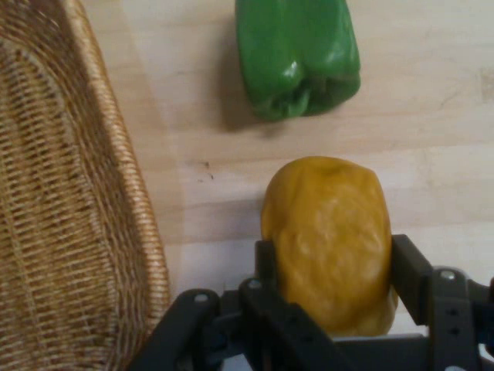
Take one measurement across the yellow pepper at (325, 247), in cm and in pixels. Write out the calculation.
Actual span ≈ 4.2 cm
Edges: (276, 252), (390, 241)
Span in the image = √((390 - 276)² + (252 - 241)²) = 115 px
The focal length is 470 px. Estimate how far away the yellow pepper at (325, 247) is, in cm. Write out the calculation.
Depth = focal length · actual span / span in the image = 470 · 4.2 / 115 = 17.2 cm
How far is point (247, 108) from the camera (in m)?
0.303
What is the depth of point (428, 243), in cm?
28.6
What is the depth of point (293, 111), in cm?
27.1
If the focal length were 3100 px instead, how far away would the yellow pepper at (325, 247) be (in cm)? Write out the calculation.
Depth = focal length · actual span / span in the image = 3100 · 4.2 / 115 = 113.2 cm
